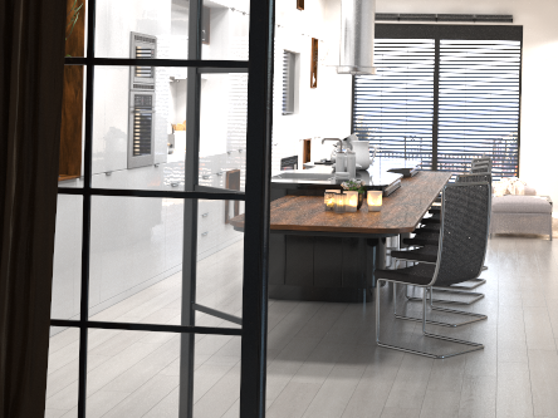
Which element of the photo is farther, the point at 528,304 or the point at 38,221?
the point at 528,304

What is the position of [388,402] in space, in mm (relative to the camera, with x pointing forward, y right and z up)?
(5589, 546, -950)

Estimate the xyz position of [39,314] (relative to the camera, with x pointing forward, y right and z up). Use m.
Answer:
(4.09, -0.85, -0.37)

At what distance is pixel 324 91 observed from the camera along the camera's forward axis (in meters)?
16.9

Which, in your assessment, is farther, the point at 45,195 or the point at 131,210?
the point at 131,210

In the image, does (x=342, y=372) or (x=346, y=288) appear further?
(x=346, y=288)

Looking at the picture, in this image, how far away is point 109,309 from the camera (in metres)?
4.49

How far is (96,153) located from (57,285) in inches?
21.5

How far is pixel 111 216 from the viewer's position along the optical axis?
446 cm

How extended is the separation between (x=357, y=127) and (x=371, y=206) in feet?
33.0

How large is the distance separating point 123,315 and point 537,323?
3.94 metres

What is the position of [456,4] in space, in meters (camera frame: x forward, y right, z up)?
(16.35, 2.66, 3.06)

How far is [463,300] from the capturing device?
8.44 m

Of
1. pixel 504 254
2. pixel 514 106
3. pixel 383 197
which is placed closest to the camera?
pixel 383 197

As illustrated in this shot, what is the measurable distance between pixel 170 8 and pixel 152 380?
4.79 ft

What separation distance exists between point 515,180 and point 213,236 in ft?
35.6

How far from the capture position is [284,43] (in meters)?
13.8

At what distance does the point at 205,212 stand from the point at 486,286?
5150mm

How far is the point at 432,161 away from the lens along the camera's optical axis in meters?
16.8

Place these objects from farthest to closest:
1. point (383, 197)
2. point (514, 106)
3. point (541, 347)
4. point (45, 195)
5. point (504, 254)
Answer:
point (514, 106) > point (504, 254) > point (383, 197) > point (541, 347) > point (45, 195)

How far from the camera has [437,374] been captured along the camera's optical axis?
615 cm

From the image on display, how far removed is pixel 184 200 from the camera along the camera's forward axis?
4.39 metres

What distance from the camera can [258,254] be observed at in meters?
4.34
